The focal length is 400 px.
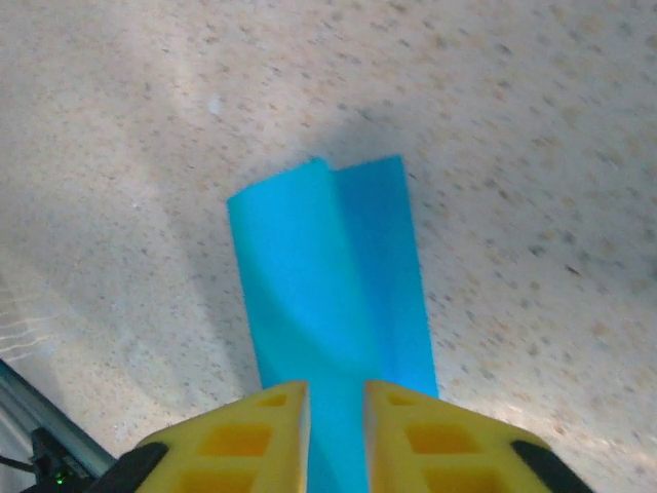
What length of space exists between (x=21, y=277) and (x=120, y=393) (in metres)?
0.21

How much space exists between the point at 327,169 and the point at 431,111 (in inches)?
1.94

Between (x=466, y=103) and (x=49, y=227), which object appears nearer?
(x=466, y=103)

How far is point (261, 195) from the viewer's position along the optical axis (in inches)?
7.54

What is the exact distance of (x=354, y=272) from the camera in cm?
16.9

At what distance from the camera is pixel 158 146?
24.4 centimetres

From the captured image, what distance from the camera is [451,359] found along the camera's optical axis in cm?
15.2

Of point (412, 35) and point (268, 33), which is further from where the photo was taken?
point (268, 33)

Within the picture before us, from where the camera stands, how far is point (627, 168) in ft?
0.37

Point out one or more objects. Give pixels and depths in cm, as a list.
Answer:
- paper (329,277): 17.6 cm

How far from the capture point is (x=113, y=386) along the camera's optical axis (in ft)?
1.07

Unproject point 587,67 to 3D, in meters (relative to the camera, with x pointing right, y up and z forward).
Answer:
(0.075, 0.053, 0.115)

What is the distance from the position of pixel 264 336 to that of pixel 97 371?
22.3cm

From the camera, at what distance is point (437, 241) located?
5.86 inches

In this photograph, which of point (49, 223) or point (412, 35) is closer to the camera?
point (412, 35)

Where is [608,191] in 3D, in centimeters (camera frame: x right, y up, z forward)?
(8.1, 1.7, 11.6)

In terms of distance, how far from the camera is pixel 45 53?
0.32m

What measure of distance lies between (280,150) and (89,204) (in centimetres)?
20.3
